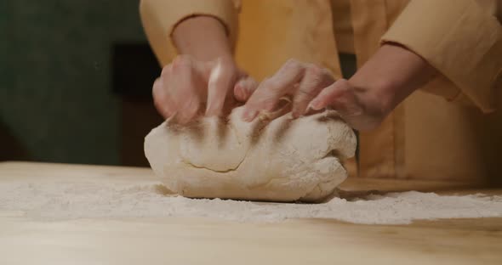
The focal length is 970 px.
Lengthwise, the dough comes in at around 21 cm.
The distance between the lens and the dough is 99 cm.
